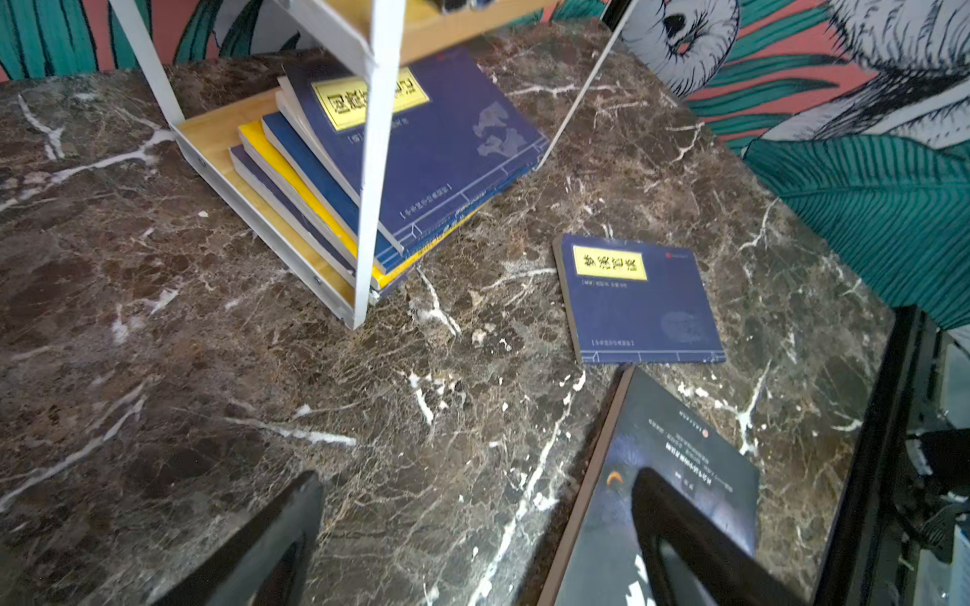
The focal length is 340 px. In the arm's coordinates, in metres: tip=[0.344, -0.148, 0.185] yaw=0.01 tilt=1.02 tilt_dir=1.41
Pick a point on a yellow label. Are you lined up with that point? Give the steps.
Yellow label: pixel (597, 261)
Spot straight below the gripper: (404, 501)
Gap right in the image ≈ 0.185 m
Gap up in the image ≈ 0.210 m
Image right, in the arm's axes = (cos(yaw), sin(yaw)) = (cos(0.01), sin(0.01)) = (1.000, 0.010)
Image up, in the arm's axes = (-sin(yaw), cos(yaw)) = (-0.010, 1.000)
Move = gap right · image right + gap up · image up = 0.185 · (1.000, 0.010) + 0.210 · (-0.010, 1.000) = (0.183, 0.212) m
New position = tip + move = (0.344, -0.148) + (0.183, 0.212) = (0.527, 0.064) m
Distance to move = √(0.183² + 0.212²) = 0.280 m
Lined up (within 0.02 m)? 0.280 ≥ 0.02, so no
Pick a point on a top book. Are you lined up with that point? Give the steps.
Top book: pixel (463, 142)
Spot straight below the gripper: (404, 501)
Gap right in the image ≈ 0.013 m
Gap up in the image ≈ 0.234 m
Image right, in the arm's axes = (cos(yaw), sin(yaw)) = (cos(0.01), sin(0.01)) = (1.000, 0.010)
Image up, in the arm's axes = (-sin(yaw), cos(yaw)) = (-0.010, 1.000)
Move = gap right · image right + gap up · image up = 0.013 · (1.000, 0.010) + 0.234 · (-0.010, 1.000) = (0.011, 0.234) m
New position = tip + move = (0.344, -0.148) + (0.011, 0.234) = (0.355, 0.086) m
Distance to move = √(0.011² + 0.234²) = 0.234 m
Lined up (within 0.02 m)? 0.234 ≥ 0.02, so no
